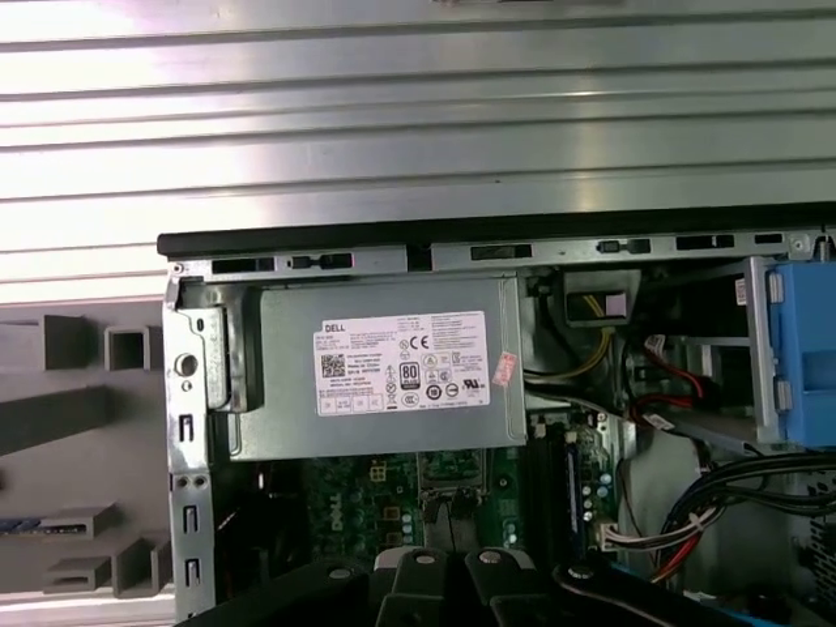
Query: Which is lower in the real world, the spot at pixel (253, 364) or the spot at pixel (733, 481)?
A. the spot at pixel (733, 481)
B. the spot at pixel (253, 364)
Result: A
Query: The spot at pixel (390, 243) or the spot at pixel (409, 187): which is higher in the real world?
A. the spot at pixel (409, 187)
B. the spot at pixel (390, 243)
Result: B
